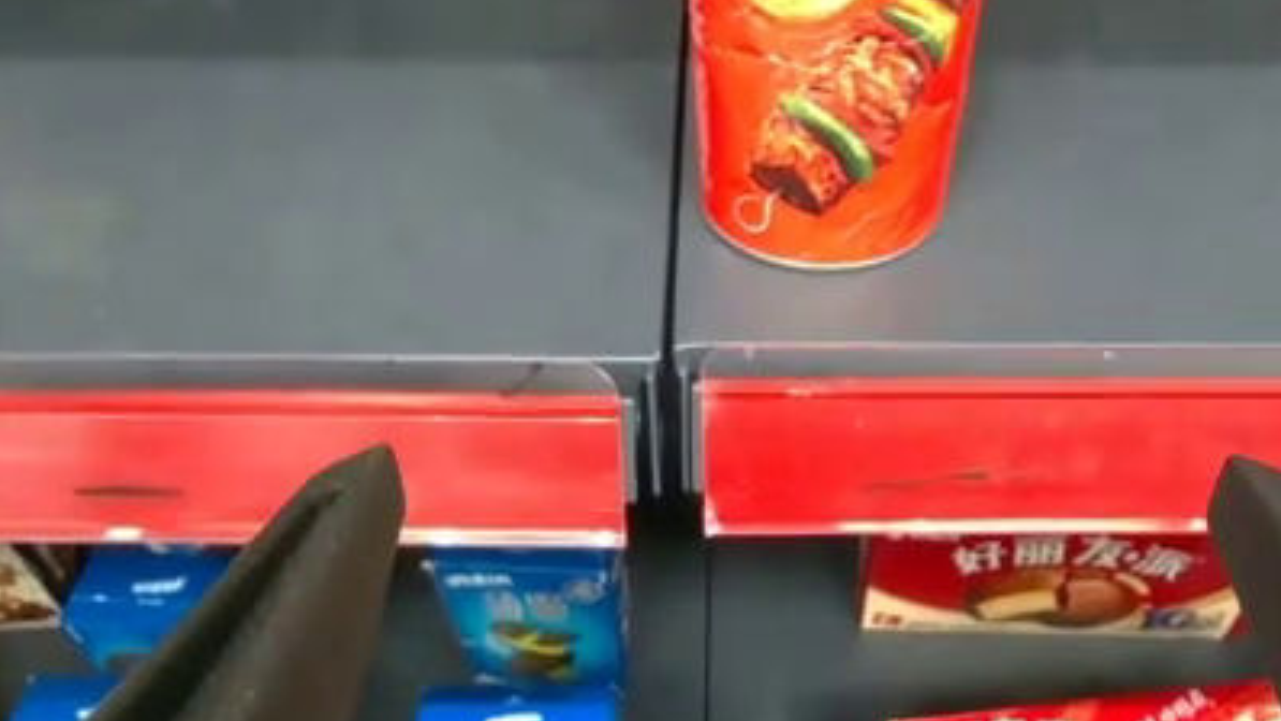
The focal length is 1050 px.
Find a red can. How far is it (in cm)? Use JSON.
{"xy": [835, 101], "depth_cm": 22.7}
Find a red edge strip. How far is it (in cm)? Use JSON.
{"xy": [165, 465], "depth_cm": 25.2}
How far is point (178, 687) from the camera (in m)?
0.085
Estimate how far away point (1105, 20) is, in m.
0.326
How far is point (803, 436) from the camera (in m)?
0.247
